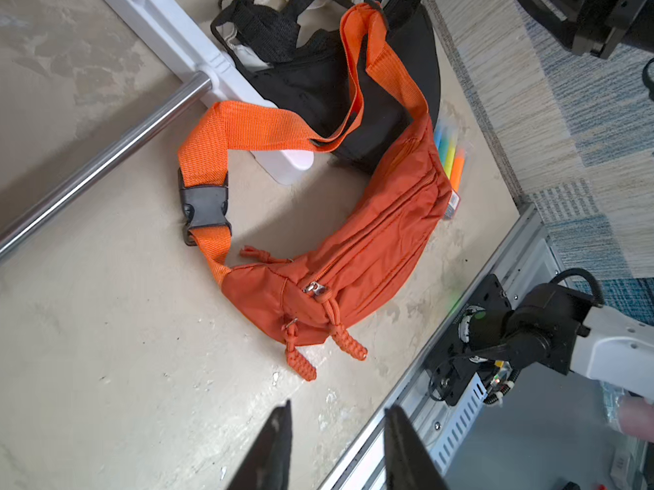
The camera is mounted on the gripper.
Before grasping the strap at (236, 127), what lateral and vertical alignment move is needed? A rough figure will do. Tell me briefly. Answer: 0.09 metres left and 0.04 metres up.
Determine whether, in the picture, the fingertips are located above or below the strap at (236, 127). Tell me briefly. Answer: The fingertips appear below the strap at (236, 127) in the picture.
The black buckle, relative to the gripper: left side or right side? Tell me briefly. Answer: left
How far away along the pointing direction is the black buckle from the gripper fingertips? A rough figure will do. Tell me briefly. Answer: 0.21 metres more.
